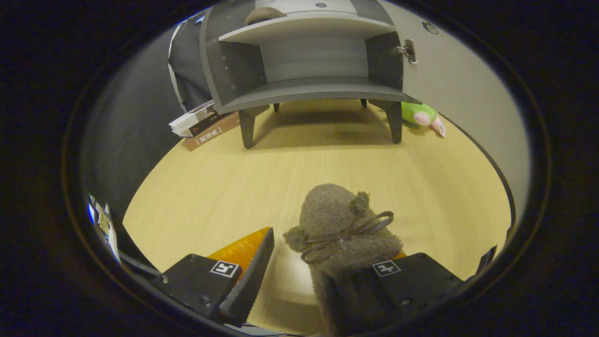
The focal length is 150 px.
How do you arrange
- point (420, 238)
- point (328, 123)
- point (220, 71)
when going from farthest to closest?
point (328, 123), point (220, 71), point (420, 238)

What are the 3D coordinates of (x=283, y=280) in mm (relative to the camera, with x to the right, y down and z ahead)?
(-24, 145, 126)

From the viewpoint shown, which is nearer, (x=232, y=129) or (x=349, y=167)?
(x=349, y=167)

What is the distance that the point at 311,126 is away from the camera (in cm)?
39.4

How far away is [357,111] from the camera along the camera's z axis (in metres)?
0.45

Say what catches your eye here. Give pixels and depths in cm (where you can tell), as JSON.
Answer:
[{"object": "open grey wooden shoe cabinet", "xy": [304, 89], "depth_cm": 25.9}, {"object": "fuzzy grey-brown bow slipper", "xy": [339, 234]}]

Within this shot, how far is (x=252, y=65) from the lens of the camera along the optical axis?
321mm

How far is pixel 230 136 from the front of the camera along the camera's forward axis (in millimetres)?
417

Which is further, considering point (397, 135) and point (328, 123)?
point (328, 123)

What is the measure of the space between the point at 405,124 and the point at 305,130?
0.31 m

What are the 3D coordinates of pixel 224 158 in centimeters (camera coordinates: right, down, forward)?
(-19.4, -3.4, 33.1)

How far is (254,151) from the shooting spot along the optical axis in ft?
1.09

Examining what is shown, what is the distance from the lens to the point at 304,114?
18.22 inches

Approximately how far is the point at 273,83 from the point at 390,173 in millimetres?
440

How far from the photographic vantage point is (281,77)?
1.403 ft

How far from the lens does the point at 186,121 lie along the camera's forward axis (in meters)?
0.34

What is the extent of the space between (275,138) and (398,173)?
29.3 cm

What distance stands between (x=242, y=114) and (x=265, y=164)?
0.476ft
